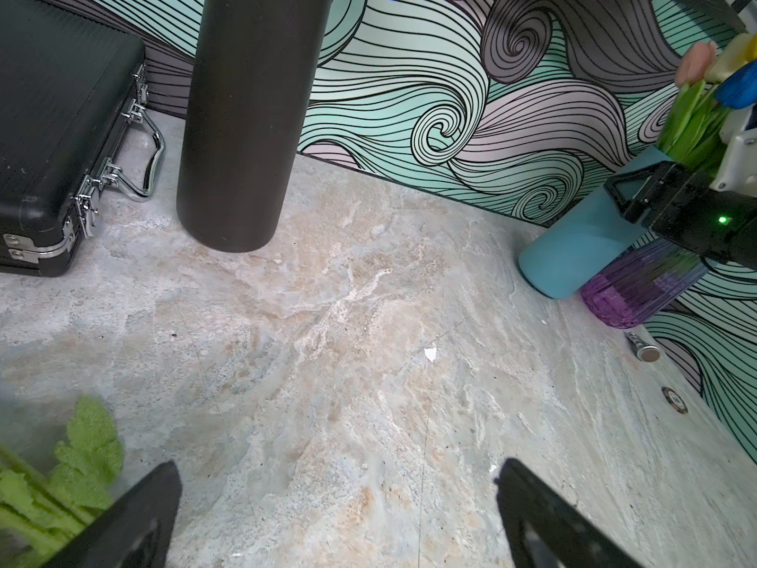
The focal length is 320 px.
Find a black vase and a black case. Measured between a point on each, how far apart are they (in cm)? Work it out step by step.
Black vase: pixel (260, 38), depth ≈ 20.3 cm
Black case: pixel (17, 84), depth ≈ 25.8 cm
Gap in the image plane ≈ 21.0 cm
Depth gap = 25.8 - 20.3 = 5.5 cm
Straight-line distance = sqrt(gap in the image plane^2 + depth gap^2) = sqrt(21.0^2 + 5.5^2) = 21.7 cm
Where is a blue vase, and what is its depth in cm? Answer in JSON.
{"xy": [591, 235], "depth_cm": 46.1}
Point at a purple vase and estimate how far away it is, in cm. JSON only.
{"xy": [645, 279], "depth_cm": 51.8}
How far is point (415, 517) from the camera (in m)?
0.25
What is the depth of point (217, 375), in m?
0.25
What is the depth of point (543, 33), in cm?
47.2
